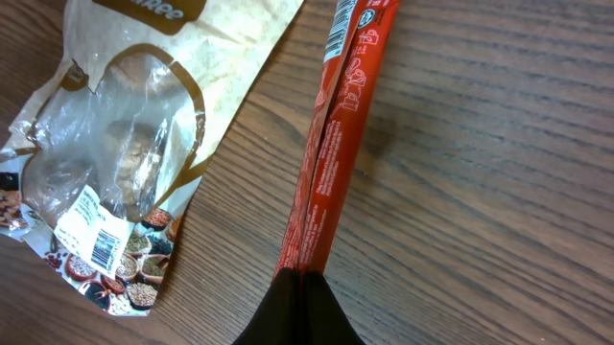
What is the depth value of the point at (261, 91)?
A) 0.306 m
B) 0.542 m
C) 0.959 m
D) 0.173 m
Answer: D) 0.173 m
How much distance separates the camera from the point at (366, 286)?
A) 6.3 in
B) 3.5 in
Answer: A) 6.3 in
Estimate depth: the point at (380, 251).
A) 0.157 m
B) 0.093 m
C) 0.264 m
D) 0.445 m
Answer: A) 0.157 m
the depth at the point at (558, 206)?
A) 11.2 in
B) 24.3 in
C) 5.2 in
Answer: C) 5.2 in
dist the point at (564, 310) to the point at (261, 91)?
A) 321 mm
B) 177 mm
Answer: B) 177 mm
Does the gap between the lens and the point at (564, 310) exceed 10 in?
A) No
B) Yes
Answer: A) No
